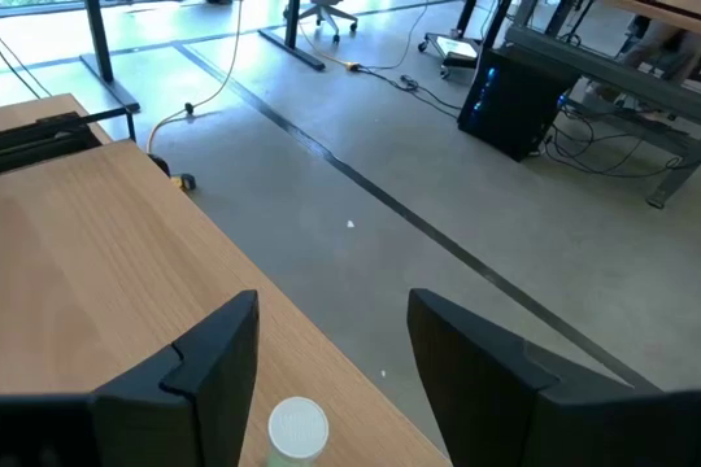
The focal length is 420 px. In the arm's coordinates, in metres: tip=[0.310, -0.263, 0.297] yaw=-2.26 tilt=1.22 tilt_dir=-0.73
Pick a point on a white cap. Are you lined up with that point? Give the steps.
White cap: pixel (299, 426)
Going straight down, the gripper lands at: (297, 453)
Offset right in the picture ≈ 0.001 m
Offset up in the picture ≈ 0.011 m
Picture right, in the arm's axes = (cos(yaw), sin(yaw)) = (cos(-2.26), sin(-2.26)) = (-0.636, -0.772)
Picture up, in the arm's axes = (-sin(yaw), cos(yaw)) = (0.772, -0.636)
Move = offset right · picture right + offset up · picture up = 0.001 · (-0.636, -0.772) + 0.011 · (0.772, -0.636) = (0.008, -0.008) m
Goal = tip + move = (0.310, -0.263) + (0.008, -0.008) = (0.318, -0.271) m
Distance to move = √(0.008² + (-0.008)²) = 0.011 m
Lined up (within 0.02 m)? 0.011 < 0.02, so yes
